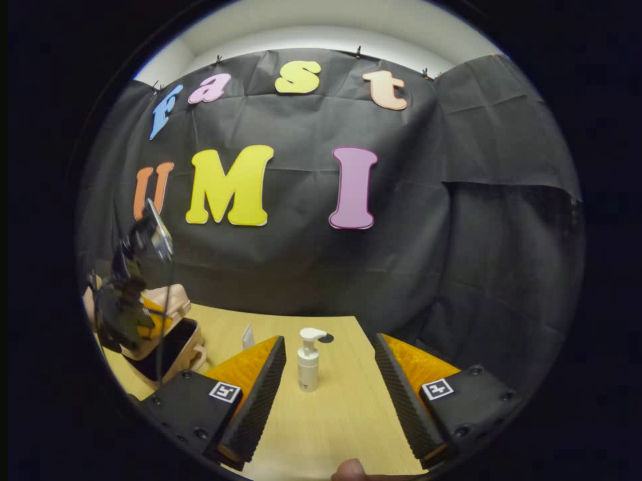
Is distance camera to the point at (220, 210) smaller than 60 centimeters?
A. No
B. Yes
A
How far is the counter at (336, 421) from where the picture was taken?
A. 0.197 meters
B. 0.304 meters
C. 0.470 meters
B
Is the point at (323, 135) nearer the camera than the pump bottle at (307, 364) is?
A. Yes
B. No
B
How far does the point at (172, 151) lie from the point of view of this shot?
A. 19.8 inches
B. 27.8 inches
B
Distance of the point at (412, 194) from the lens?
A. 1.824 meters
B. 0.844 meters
B
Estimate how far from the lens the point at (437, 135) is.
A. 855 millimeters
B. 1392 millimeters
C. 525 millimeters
A
